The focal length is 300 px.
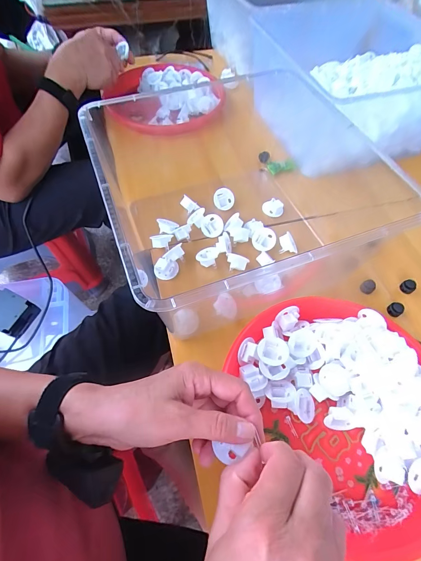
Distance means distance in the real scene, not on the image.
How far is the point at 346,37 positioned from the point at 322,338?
68.7cm

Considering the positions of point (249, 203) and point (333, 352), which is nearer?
point (333, 352)

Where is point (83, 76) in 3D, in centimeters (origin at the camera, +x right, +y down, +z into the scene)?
(-20.0, -32.1, 47.0)

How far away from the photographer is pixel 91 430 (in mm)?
220

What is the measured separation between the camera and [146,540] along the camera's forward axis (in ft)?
1.30

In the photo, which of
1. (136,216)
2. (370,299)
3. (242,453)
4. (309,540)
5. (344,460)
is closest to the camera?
(309,540)

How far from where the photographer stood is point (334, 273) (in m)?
0.40

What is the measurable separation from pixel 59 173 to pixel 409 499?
0.66 metres

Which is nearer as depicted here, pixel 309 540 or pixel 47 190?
pixel 309 540

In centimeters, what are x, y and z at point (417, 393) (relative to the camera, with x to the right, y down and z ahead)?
(20.6, 11.3, 29.7)

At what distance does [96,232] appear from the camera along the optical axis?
3.281ft

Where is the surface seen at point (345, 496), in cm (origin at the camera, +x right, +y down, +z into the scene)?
(12.7, 20.3, 28.0)

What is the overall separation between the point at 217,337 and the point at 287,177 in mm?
325

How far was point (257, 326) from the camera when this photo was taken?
1.142 feet

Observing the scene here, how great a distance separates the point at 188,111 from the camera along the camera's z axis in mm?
585

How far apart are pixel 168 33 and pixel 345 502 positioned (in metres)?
1.15

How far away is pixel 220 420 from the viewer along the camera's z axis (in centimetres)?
22.0

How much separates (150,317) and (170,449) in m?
0.39

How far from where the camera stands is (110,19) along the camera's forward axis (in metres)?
0.71

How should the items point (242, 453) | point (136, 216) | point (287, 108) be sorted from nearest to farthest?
point (242, 453), point (136, 216), point (287, 108)

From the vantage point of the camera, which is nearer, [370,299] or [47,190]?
[370,299]

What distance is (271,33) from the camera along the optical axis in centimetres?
59.5

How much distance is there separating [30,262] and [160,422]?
91.2cm
